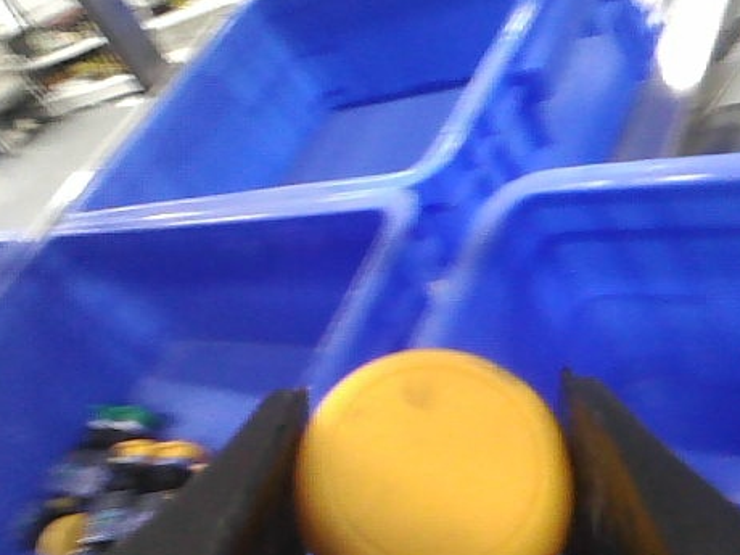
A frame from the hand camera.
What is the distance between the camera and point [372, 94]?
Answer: I'd say 86.5 centimeters.
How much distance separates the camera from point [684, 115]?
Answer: 56.1 centimeters, roughly.
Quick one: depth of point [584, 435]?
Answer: Point [584, 435] sits about 9.8 centimeters away.
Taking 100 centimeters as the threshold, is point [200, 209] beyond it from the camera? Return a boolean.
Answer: false
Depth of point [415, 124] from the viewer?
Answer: About 79.3 centimeters from the camera.
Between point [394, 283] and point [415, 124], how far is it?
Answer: Around 42.3 centimeters, point to point.
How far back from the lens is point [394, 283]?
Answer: About 40.2 centimeters from the camera.
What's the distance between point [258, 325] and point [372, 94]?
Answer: I get 33.2 centimeters.
